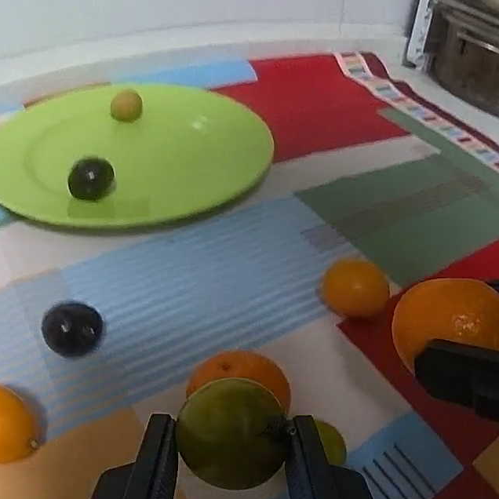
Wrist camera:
**How wide does the green fruit at (229,431) measure?**
Side to side, the width of the green fruit at (229,431) is about 2.6 cm.

**will need to grip the dark round fruit at (72,328), how wide is it**
The dark round fruit at (72,328) measures 2.9 cm across.

**How far off is the green plate from whoever took this picture?**
The scene depth at the green plate is 35.5 cm.

**Depth to the dark round fruit at (72,328), please.**
Looking through the camera, the dark round fruit at (72,328) is about 20.7 cm away.

